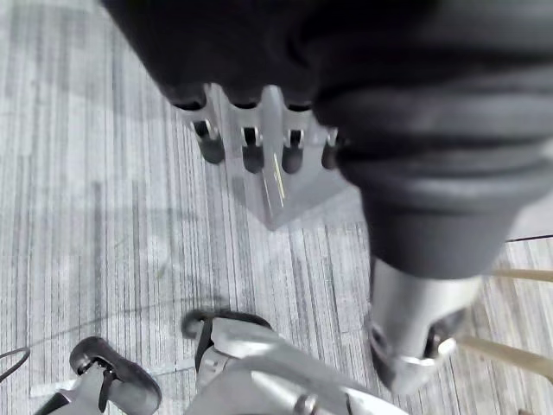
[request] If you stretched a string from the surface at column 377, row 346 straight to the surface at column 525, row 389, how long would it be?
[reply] 103.3 cm.
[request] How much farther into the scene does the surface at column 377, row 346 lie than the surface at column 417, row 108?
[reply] 4.0 cm.
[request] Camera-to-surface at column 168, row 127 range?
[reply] 62.5 cm.
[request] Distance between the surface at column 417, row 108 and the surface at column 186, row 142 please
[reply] 65.6 cm.
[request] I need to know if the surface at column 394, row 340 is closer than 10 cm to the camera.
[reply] Yes.
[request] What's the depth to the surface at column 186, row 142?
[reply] 62.8 cm.
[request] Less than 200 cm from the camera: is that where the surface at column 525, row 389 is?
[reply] Yes.
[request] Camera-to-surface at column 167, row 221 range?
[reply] 59.2 cm.
